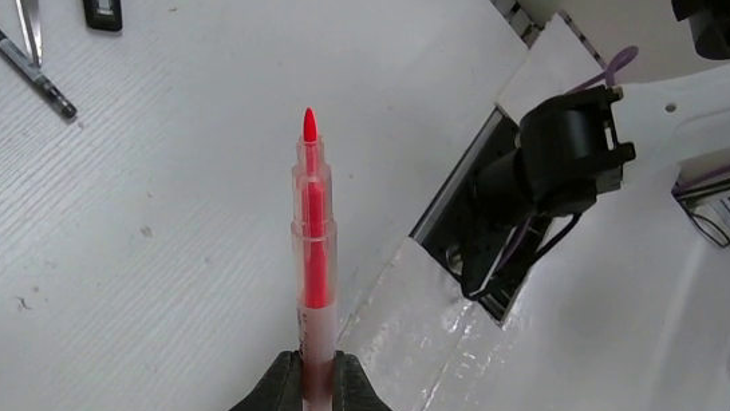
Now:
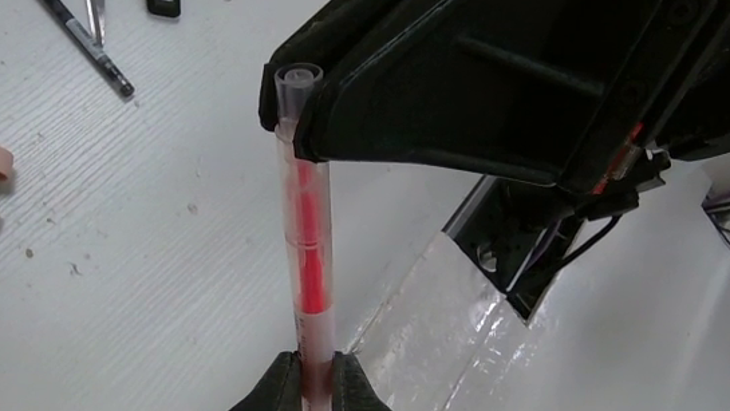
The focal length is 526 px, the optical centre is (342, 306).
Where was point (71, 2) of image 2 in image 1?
[2, 20]
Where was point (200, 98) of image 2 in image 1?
[148, 115]
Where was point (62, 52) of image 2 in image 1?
out of view
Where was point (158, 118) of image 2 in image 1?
[105, 138]
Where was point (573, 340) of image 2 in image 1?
[548, 338]
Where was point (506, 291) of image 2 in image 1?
[478, 293]
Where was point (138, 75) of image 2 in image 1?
[80, 95]
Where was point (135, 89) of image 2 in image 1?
[78, 109]
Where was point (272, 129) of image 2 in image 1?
moved
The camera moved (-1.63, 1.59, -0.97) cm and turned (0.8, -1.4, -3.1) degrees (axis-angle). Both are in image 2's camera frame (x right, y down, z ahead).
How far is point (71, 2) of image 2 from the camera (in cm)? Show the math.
Same point in image 1: (2, 20)
Lens distortion: small
Without the rotation = (2, 20) rotated by (-0.8, 1.4, 3.1) degrees = (38, 16)
Disparity in x = 38 − 71 = -33 px
Pixels from centre = 38 − 342 = -304 px
Depth = (focal length × move right − pixels from centre × move ahead) ÷ disparity = (526 × (-1.63) − (-304) × (-0.97)) ÷ (-33) = (-857.38 − 294.88) ÷ (-33) = -1152.26 ÷ (-33) = 34.9 cm
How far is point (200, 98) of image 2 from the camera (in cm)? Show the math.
Same point in image 1: (148, 115)
Lens distortion: small
Without the rotation = (148, 115) rotated by (-0.8, 1.4, 3.1) degrees = (174, 115)
Disparity in x = 174 − 200 = -26 px
Pixels from centre = 174 − 342 = -168 px
Depth = (focal length × move right − pixels from centre × move ahead) ÷ disparity = (526 × (-1.63) − (-168) × (-0.97)) ÷ (-26) = (-857.38 − 162.96) ÷ (-26) = -1020.34 ÷ (-26) = 39.2 cm
